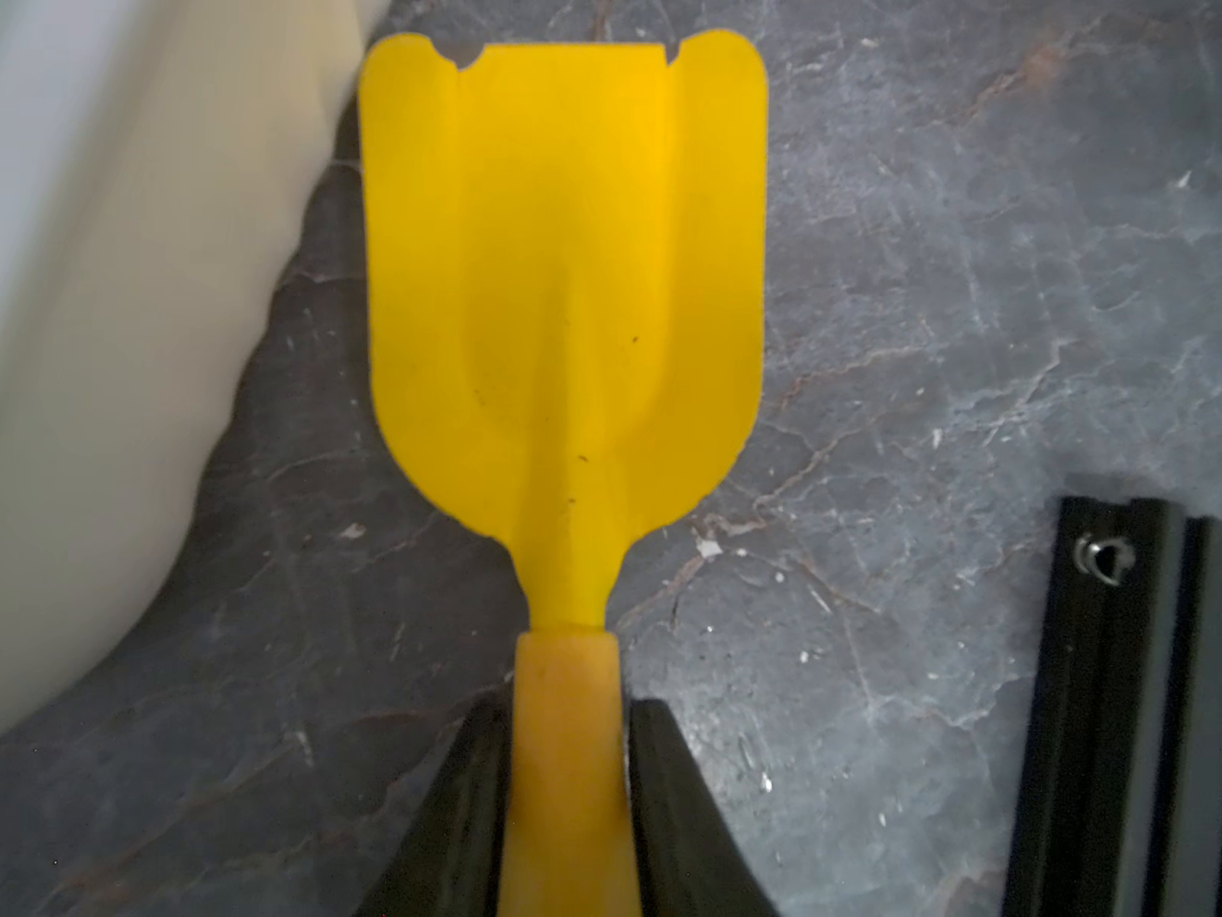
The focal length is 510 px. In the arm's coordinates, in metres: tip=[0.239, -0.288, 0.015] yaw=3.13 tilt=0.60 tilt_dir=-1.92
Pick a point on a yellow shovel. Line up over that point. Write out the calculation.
Yellow shovel: pixel (564, 279)
Going straight down, the gripper lands at: (564, 733)
Gap right in the image ≈ 0.000 m
Gap up in the image ≈ 0.081 m
Image right, in the arm's axes = (cos(yaw), sin(yaw)) = (cos(3.13), sin(3.13)) = (-1.000, 0.012)
Image up, in the arm's axes = (-sin(yaw), cos(yaw)) = (-0.012, -1.000)
Move = gap right · image right + gap up · image up = 0.000 · (-1.000, 0.012) + 0.081 · (-0.012, -1.000) = (-0.001, -0.081) m
Target = tip + move = (0.239, -0.288) + (-0.001, -0.081) = (0.238, -0.369) m
Length of the move = √((-0.001)² + (-0.081)²) = 0.081 m
Lined up before moving (within 0.02 m)? 0.081 ≥ 0.02, so no
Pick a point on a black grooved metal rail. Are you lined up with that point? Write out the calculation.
Black grooved metal rail: pixel (1164, 700)
Going straight down, the gripper lands at: (564, 733)
Gap right in the image ≈ 0.127 m
Gap up in the image ≈ -0.001 m
Image right, in the arm's axes = (cos(yaw), sin(yaw)) = (cos(3.13), sin(3.13)) = (-1.000, 0.012)
Image up, in the arm's axes = (-sin(yaw), cos(yaw)) = (-0.012, -1.000)
Move = gap right · image right + gap up · image up = 0.127 · (-1.000, 0.012) + (-0.001) · (-0.012, -1.000) = (-0.127, 0.003) m
Target = tip + move = (0.239, -0.288) + (-0.127, 0.003) = (0.112, -0.285) m
Length of the move = √((-0.127)² + 0.003²) = 0.127 m
Lined up (within 0.02 m)? 0.127 ≥ 0.02, so no
